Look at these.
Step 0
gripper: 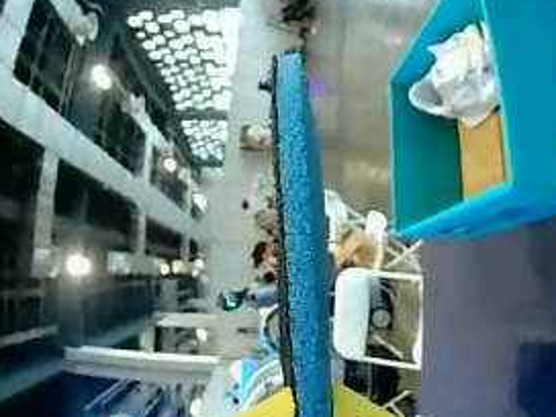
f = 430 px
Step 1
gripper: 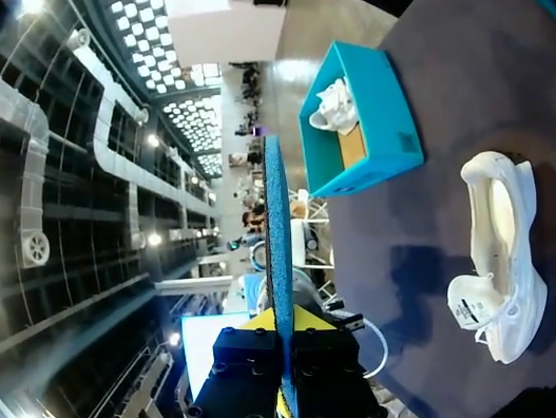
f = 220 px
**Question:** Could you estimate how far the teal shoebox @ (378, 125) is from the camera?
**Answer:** About 1.2 ft.

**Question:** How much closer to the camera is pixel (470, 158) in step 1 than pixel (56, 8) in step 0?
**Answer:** 16.7 ft.

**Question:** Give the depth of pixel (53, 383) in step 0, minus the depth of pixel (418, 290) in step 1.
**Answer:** 17.6 ft.

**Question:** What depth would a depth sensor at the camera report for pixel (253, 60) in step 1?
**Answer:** About 16.9 ft.

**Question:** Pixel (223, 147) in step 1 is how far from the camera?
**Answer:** About 23.5 ft.

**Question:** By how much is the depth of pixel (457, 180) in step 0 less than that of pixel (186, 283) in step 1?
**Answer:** 17.5 ft.

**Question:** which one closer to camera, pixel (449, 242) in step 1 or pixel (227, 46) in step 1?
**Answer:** Pixel (449, 242) in step 1.

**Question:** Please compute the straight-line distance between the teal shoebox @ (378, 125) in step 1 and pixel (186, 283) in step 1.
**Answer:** About 22.5 ft.

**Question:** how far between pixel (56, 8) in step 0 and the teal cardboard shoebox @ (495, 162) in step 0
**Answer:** About 21.9 ft.

